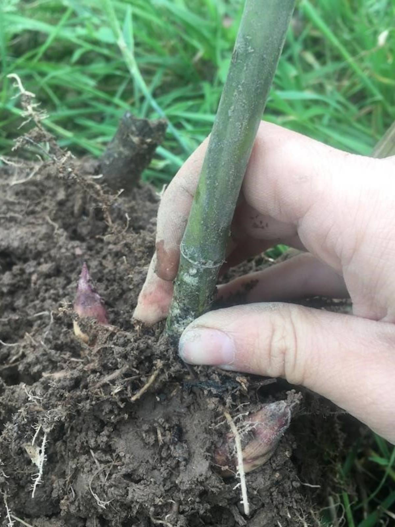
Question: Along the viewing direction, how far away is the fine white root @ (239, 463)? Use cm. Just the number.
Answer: 20.4

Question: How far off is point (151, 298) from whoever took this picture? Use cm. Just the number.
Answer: 23.0

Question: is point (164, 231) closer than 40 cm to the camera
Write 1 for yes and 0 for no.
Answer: 1

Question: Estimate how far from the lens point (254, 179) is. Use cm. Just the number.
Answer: 21.0

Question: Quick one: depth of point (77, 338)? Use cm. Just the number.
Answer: 23.1

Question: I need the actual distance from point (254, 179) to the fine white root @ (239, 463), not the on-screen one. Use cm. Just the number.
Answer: 7.2

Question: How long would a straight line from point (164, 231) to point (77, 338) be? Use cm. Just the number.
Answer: 4.0

